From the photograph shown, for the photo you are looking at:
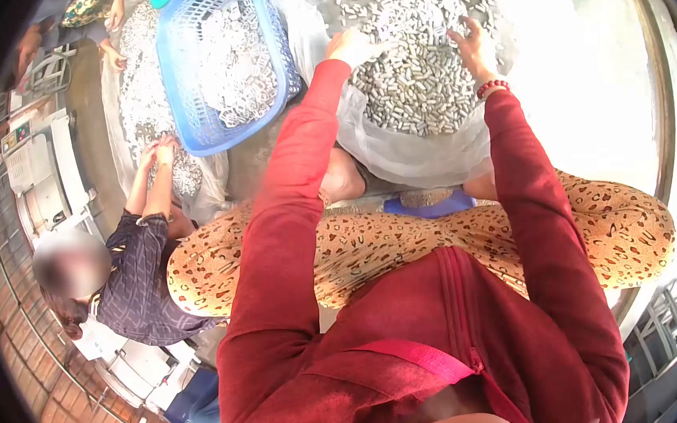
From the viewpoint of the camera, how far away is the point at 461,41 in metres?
0.296

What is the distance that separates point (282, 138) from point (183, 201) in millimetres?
772

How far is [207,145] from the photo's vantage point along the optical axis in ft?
1.749

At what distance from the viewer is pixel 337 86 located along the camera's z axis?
1.026 feet

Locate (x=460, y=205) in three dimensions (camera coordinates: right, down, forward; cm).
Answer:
(25.3, -1.3, 47.2)

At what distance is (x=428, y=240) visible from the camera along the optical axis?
36.9 centimetres

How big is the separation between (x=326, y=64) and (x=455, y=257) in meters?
0.296

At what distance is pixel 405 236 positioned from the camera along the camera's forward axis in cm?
39.3

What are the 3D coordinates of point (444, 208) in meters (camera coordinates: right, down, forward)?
(0.221, -0.007, 0.483)

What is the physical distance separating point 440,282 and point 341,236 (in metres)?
0.204

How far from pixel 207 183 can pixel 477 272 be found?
2.417 feet

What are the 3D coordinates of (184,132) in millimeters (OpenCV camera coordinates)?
(-390, -197, 511)

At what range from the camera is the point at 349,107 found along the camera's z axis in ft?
1.537

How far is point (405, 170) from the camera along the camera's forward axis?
1.498 ft

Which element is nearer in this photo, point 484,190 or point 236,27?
point 484,190

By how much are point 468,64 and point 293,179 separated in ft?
1.057

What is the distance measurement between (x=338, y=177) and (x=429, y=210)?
204mm

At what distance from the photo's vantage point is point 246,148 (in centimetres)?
69.4

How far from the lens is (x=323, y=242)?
38.1 centimetres
